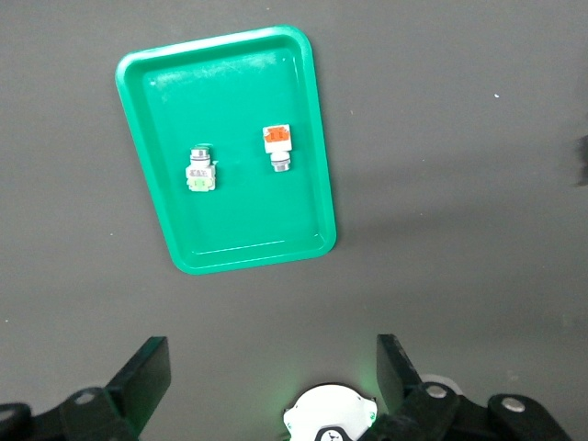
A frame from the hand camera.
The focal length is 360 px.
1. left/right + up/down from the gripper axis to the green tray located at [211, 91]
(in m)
You'd move 0.110 metres left and 0.220 metres up.
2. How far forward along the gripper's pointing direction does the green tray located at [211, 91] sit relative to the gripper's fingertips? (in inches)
Around 14.1 inches to go.
